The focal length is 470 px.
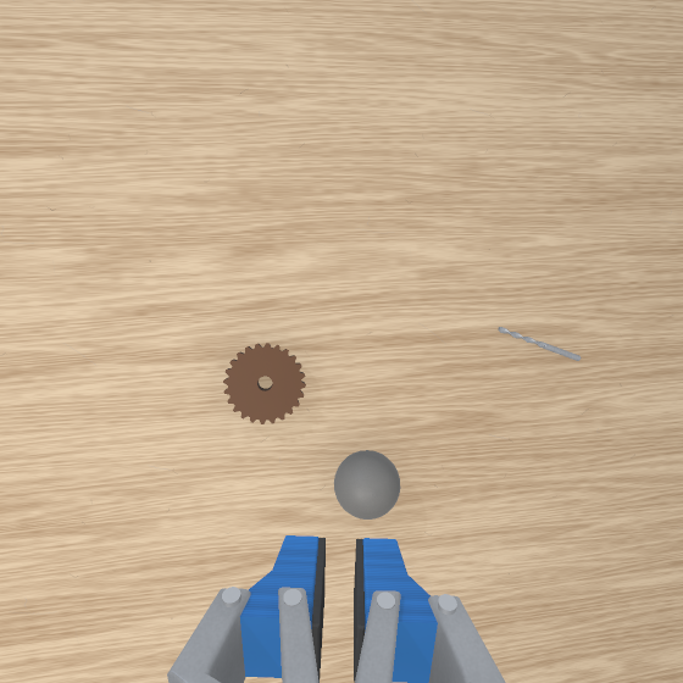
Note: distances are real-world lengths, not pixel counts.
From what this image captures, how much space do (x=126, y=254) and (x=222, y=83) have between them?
4.78 inches

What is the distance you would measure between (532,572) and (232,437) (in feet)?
0.72

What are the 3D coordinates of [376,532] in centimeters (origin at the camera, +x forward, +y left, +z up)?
(30.3, -2.2, -12.3)

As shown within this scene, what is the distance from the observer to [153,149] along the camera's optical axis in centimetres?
28.6

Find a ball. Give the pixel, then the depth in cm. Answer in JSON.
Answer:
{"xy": [367, 484], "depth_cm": 26.3}

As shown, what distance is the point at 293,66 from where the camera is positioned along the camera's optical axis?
29.7 cm

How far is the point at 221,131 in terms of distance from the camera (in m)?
0.29

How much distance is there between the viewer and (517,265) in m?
0.32

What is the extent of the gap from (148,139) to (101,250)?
0.07 metres

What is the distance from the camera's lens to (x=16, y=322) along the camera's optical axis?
275 mm

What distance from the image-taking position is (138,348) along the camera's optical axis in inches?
11.18

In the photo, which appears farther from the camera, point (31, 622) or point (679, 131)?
point (679, 131)

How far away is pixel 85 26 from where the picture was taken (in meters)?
0.28

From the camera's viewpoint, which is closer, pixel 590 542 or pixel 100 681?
pixel 100 681

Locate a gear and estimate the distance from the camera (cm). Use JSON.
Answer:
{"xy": [260, 398], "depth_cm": 27.7}

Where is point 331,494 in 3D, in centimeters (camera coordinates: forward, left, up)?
(29.9, 0.7, -9.8)

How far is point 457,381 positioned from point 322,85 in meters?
0.21

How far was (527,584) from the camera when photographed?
0.32 metres

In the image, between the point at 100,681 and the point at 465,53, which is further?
the point at 465,53
